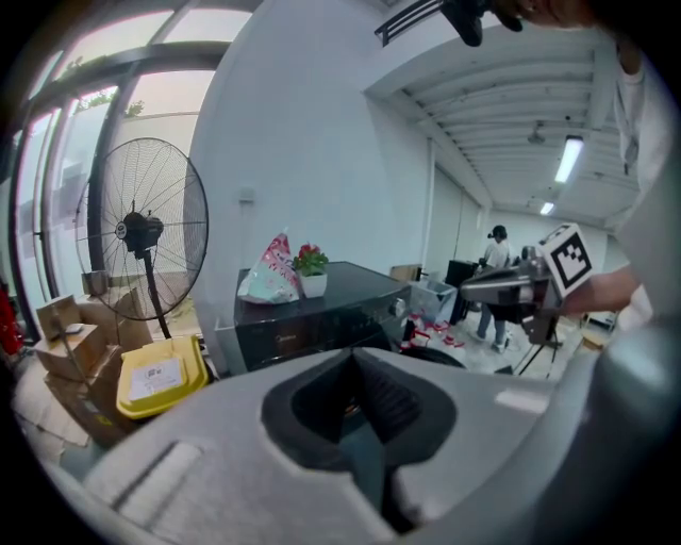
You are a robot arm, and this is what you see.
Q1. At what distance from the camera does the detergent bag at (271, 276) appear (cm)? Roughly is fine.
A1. 37

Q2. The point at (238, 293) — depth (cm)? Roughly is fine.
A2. 33

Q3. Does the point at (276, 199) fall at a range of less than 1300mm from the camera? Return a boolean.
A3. true

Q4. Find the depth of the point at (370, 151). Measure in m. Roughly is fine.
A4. 1.18

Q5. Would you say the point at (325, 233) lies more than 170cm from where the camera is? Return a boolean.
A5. false

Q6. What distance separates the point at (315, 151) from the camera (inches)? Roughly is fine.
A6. 37

